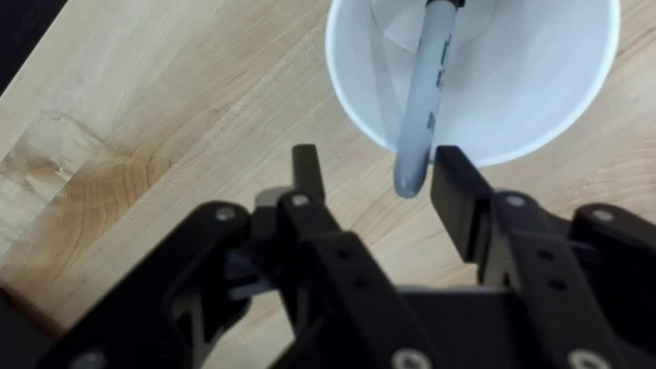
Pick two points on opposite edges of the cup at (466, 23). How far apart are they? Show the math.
True size ≈ 8.7 cm
Edges: (332, 1), (615, 49)
Size in pixels = √((615 - 332)² + (49 - 1)²) = 287 px
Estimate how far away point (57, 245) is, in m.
0.370
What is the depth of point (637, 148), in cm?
27.2
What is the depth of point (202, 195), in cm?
33.1
